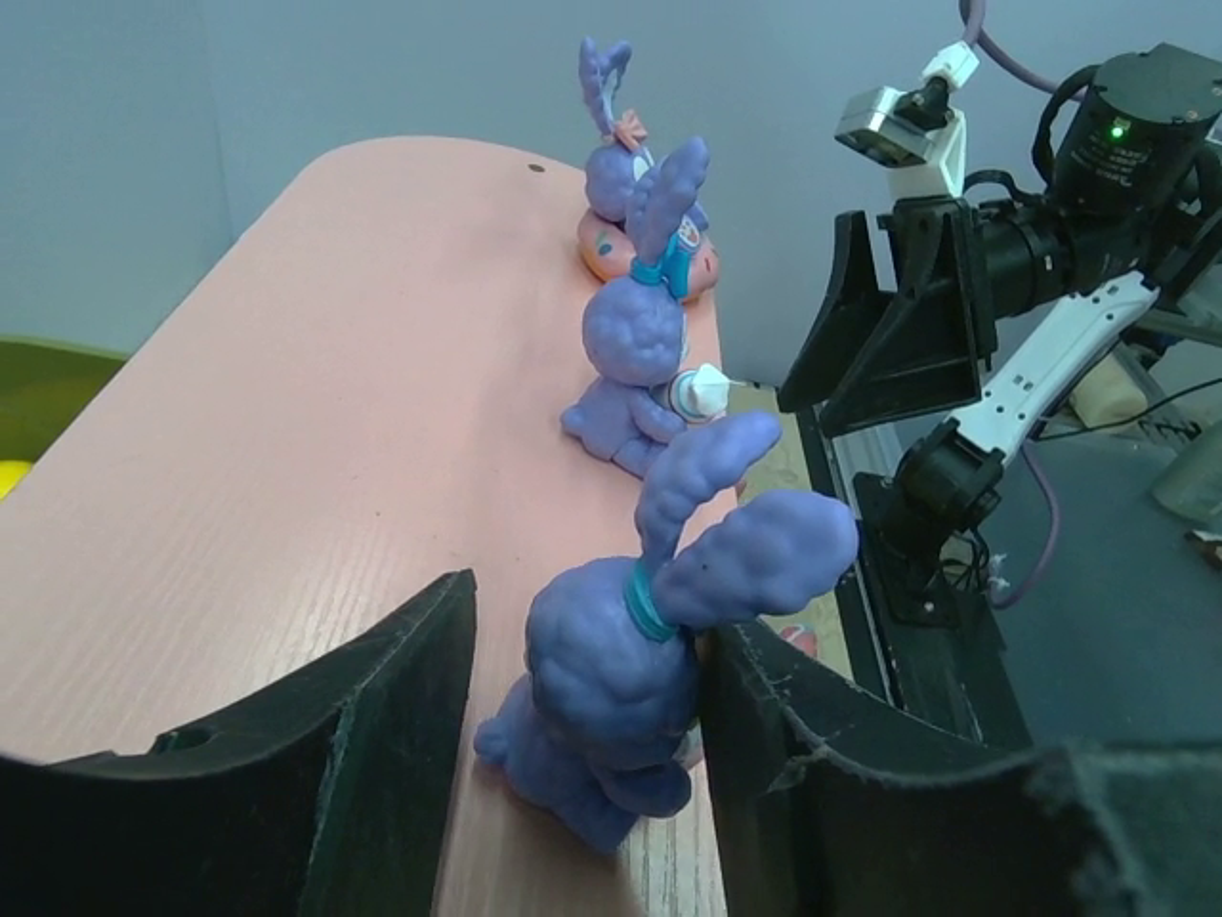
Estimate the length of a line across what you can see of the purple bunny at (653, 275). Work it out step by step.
Physical size: about 9.0 cm
Opposite edges: (615, 461), (681, 146)
Apparent size = sqrt((681 - 615)^2 + (461 - 146)^2) = 322 px
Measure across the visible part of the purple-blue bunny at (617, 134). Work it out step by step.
Physical size: about 6.3 cm
Opposite edges: (612, 47), (622, 222)
Apparent size = sqrt((622 - 612)^2 + (222 - 47)^2) = 175 px
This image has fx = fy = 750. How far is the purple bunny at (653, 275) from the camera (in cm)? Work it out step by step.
Distance = focal length * physical size / apparent size = 750 * 9.0 / 322 = 21.0 cm
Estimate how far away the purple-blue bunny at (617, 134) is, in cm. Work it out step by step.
Distance = focal length * physical size / apparent size = 750 * 6.3 / 175 = 27.0 cm
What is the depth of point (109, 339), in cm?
67.3
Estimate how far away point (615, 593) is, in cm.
12.1
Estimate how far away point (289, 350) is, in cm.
22.3
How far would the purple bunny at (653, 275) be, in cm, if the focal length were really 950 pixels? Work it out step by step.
Distance = focal length * physical size / apparent size = 950 * 9.0 / 322 = 26.6 cm
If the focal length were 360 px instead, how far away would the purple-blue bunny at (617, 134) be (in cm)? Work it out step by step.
Distance = focal length * physical size / apparent size = 360 * 6.3 / 175 = 13.0 cm
